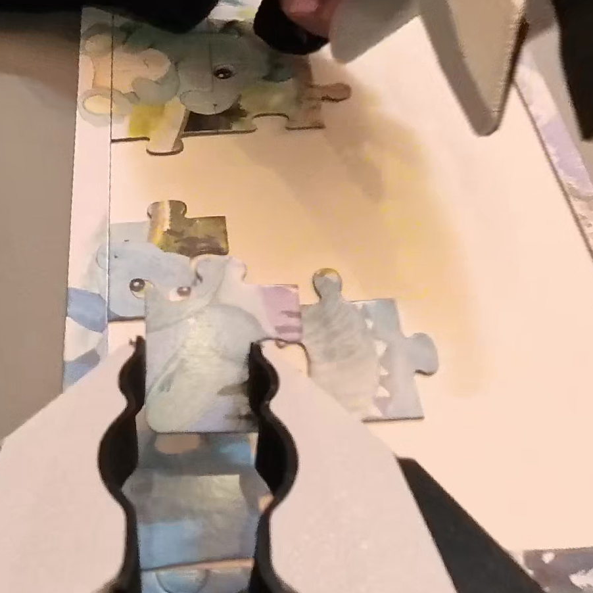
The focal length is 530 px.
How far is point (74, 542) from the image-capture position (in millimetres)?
66

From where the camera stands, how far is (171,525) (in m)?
0.149

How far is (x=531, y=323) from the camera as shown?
8.46 inches

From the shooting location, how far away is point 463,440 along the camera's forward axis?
183 mm

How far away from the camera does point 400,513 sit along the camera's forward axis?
0.081 metres

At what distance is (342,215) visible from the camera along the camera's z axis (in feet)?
0.759

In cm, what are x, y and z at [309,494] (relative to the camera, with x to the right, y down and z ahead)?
(0.2, 3.2, 8.2)

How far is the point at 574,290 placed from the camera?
0.226 meters

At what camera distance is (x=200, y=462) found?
6.38 inches

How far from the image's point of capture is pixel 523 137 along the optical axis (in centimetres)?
27.2
